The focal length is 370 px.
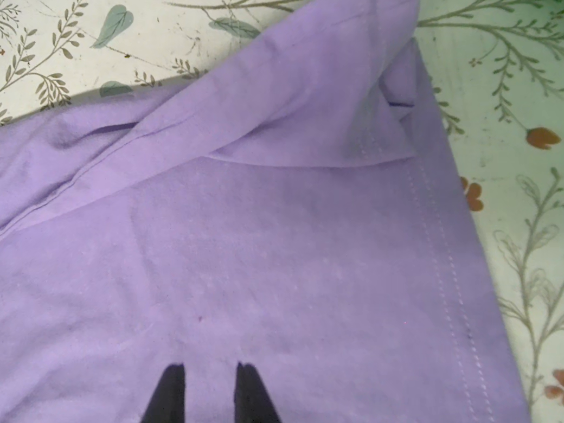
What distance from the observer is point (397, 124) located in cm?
17.8

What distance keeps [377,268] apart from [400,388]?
1.94 inches

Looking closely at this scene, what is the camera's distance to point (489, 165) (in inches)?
7.22

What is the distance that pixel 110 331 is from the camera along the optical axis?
19.5 centimetres

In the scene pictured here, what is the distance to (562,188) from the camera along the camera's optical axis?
18.1 centimetres

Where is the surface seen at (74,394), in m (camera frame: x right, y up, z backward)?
(-0.117, -0.097, -0.196)

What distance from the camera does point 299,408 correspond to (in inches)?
7.37

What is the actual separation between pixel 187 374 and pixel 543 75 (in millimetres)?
212

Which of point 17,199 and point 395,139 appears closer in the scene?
point 395,139

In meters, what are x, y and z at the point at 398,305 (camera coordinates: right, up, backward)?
(0.050, -0.039, -0.184)

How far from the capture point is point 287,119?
0.591 feet

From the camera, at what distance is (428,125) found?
0.19 metres

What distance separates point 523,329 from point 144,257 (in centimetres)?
17.7

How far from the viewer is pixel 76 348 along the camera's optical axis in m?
0.20

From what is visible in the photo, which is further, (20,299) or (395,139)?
(20,299)

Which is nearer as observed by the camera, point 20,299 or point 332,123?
point 332,123

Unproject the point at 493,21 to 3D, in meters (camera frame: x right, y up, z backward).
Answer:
(0.095, 0.083, -0.184)

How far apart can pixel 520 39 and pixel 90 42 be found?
0.23 meters

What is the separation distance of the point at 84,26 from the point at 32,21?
0.04 meters

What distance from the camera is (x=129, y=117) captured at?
19.3cm

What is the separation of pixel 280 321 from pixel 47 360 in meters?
0.14
